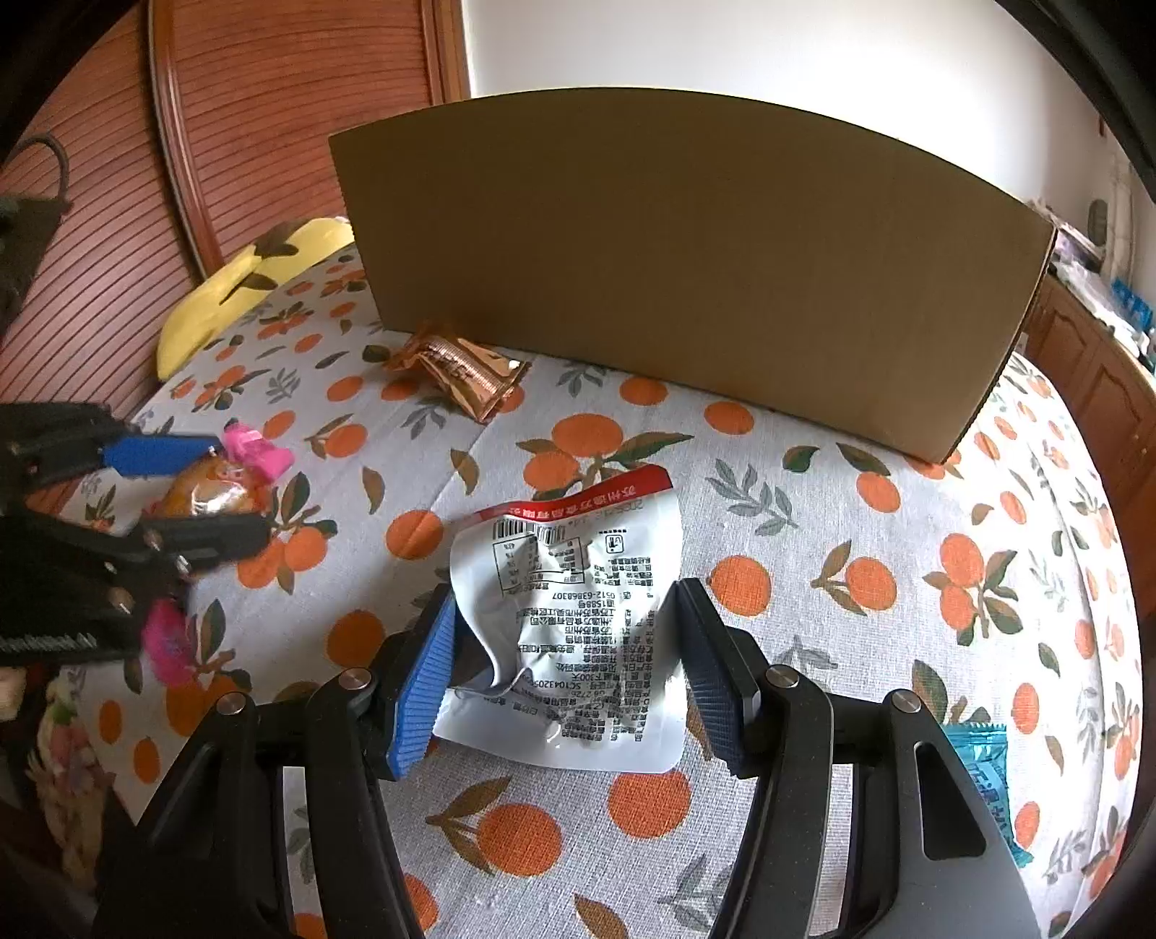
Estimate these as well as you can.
Tell me how wide the white printed foil packet located at column 563, row 585 is.
The white printed foil packet located at column 563, row 585: about 54 mm.
